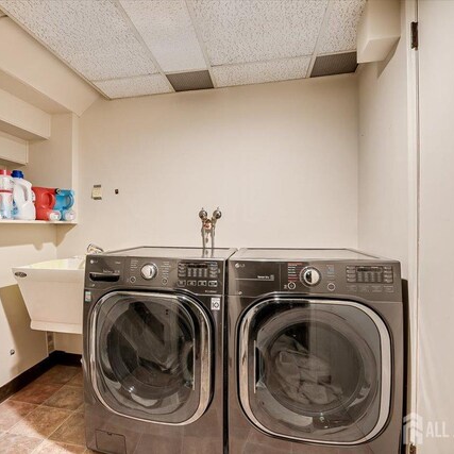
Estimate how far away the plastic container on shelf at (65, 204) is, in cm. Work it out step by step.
Opposite edges: (65, 188), (63, 221)
True span ≈ 26.5 cm
Apparent span = √((65 - 63)² + (221 - 188)²) = 33 px
Focal length ≈ 290 px
Distance = focal length × true span / apparent span = 290 × 26.5 / 33 = 232.9 cm
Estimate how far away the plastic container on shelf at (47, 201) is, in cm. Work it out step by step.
Opposite edges: (43, 187), (48, 221)
True span ≈ 26.0 cm
Apparent span = √((48 - 43)² + (221 - 187)²) = 34 px
Distance = focal length × true span / apparent span = 290 × 26.0 / 34 = 221.8 cm
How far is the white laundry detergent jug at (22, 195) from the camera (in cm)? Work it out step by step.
Opposite edges: (22, 170), (23, 220)
True span ≈ 34.8 cm
Apparent span = √((23 - 22)² + (220 - 170)²) = 50 px
Distance = focal length × true span / apparent span = 290 × 34.8 / 50 = 201.8 cm
